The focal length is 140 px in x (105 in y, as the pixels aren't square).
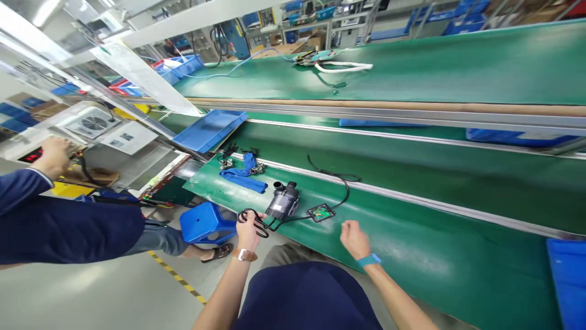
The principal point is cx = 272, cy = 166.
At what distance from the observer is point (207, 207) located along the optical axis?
118.2cm

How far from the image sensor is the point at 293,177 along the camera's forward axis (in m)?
0.786

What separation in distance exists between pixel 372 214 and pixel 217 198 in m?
0.770

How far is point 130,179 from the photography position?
1.205m

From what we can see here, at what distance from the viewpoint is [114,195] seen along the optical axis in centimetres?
162.1

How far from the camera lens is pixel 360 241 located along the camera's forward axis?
423 mm

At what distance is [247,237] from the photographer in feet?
1.317

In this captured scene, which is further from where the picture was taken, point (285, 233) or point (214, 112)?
point (214, 112)

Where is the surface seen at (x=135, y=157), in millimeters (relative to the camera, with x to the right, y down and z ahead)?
(-1215, -110, 1275)

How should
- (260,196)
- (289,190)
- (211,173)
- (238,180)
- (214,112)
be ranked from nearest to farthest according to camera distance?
(289,190) < (260,196) < (238,180) < (211,173) < (214,112)

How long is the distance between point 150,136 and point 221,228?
1.231 meters

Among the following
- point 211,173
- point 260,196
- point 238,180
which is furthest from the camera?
point 211,173

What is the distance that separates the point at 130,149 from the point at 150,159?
0.541 feet

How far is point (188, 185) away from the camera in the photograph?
37.81 inches

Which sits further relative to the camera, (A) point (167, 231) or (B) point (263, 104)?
(A) point (167, 231)

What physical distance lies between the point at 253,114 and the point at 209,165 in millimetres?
682

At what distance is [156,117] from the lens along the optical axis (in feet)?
7.844

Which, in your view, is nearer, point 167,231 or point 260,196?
point 260,196

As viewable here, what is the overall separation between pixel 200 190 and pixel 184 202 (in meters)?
0.524

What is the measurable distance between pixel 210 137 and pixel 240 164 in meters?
0.364

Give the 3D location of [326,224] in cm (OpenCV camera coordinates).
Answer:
(23.0, 32.2, 60.7)

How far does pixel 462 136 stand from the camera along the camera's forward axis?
725 mm

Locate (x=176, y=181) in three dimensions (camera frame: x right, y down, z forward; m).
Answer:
(-0.760, 0.157, 1.140)
